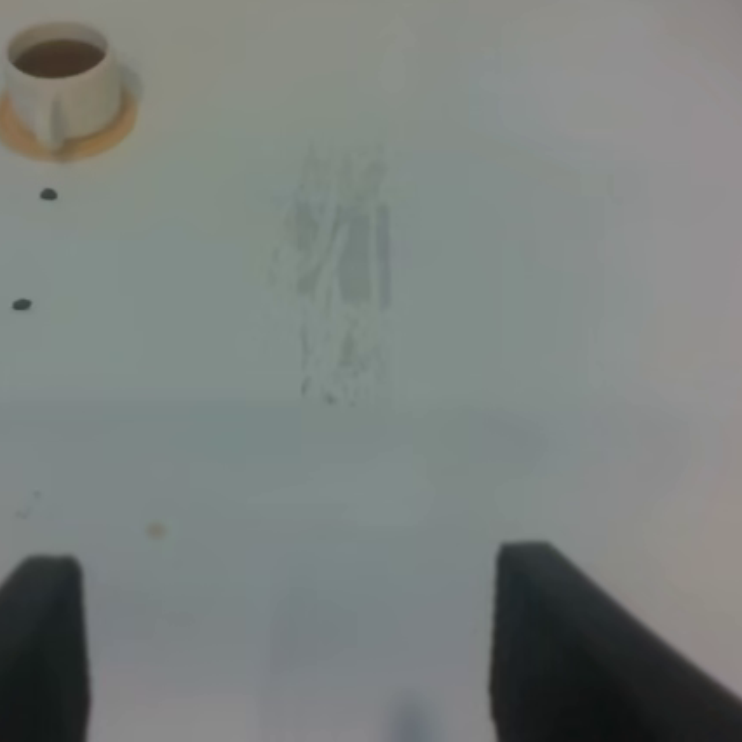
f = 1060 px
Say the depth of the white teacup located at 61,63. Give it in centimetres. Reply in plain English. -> The estimated depth of the white teacup located at 61,63 from the camera is 54.3 centimetres.
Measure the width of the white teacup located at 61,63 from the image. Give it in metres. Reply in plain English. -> To fit around the white teacup located at 61,63, the fingers should spread 0.055 metres.
